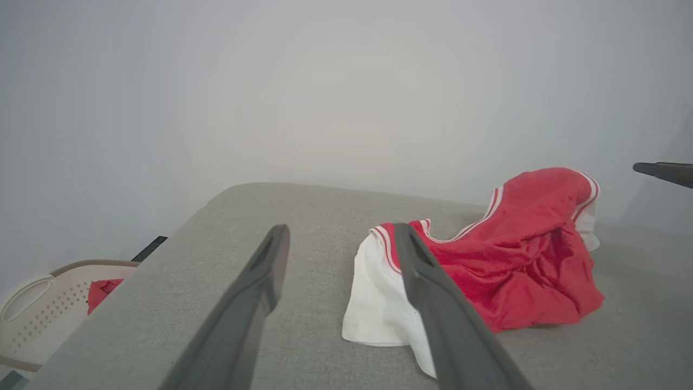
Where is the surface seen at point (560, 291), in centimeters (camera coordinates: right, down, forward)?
(22.2, 10.6, 26.3)

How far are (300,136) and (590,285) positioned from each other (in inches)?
23.06

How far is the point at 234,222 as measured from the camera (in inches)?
15.48

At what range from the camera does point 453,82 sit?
1.899 ft

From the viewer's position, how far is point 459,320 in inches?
2.49

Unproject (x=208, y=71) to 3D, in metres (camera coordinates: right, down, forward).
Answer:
(-0.309, -0.266, 0.599)

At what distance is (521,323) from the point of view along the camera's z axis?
9.61 inches

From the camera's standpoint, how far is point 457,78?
1.887 feet

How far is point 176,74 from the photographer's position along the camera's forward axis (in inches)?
23.84

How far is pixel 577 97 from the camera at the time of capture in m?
0.576

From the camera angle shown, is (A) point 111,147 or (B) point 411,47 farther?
(A) point 111,147

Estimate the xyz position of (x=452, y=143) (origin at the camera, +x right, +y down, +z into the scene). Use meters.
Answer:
(0.263, -0.108, 0.643)

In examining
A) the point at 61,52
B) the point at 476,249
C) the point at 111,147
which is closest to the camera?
the point at 476,249

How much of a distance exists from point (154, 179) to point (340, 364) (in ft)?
2.597

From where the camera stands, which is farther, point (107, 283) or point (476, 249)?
point (107, 283)

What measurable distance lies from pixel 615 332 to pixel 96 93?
0.971 m

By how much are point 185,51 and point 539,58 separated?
0.770 m

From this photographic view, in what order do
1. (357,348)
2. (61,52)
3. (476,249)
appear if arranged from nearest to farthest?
(357,348), (476,249), (61,52)

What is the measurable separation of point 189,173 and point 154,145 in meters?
0.111

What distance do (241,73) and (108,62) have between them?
32.2 centimetres

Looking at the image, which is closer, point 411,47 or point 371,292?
point 371,292

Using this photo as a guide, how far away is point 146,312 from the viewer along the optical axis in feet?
0.829

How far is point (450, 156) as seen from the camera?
25.88 inches
